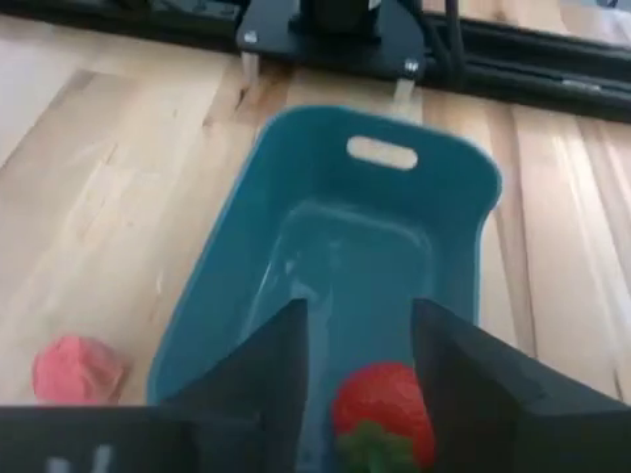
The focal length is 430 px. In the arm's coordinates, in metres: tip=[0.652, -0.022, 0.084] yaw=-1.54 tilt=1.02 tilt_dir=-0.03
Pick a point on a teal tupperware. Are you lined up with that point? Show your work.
Teal tupperware: pixel (347, 231)
Spot straight below the gripper: (338, 386)
Gap right in the image ≈ 0.009 m
Gap up in the image ≈ 0.089 m
Image right, in the arm's axes = (cos(yaw), sin(yaw)) = (cos(-1.54), sin(-1.54)) = (0.031, -1.000)
Image up, in the arm's axes = (-sin(yaw), cos(yaw)) = (1.000, 0.031)
Move = gap right × image right + gap up × image up = 0.009 × (0.031, -1.000) + 0.089 × (1.000, 0.031) = (0.089, -0.006) m
New position = tip + move = (0.652, -0.022) + (0.089, -0.006) = (0.741, -0.028) m
Distance to move = √(0.089² + (-0.006)²) = 0.089 m
Lined up (within 0.02 m)? 0.089 ≥ 0.02, so no
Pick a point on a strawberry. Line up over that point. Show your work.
Strawberry: pixel (379, 414)
Spot straight below the gripper: (338, 386)
Gap right in the image ≈ 0.013 m
Gap up in the image ≈ -0.010 m
Image right, in the arm's axes = (cos(yaw), sin(yaw)) = (cos(-1.54), sin(-1.54)) = (0.031, -1.000)
Image up, in the arm's axes = (-sin(yaw), cos(yaw)) = (1.000, 0.031)
Move = gap right × image right + gap up × image up = 0.013 × (0.031, -1.000) + (-0.010) × (1.000, 0.031) = (-0.010, -0.013) m
New position = tip + move = (0.652, -0.022) + (-0.010, -0.013) = (0.642, -0.035) m
Distance to move = √((-0.010)² + (-0.013)²) = 0.016 m
Lined up to begin with (within 0.02 m)? 0.016 < 0.02, so yes
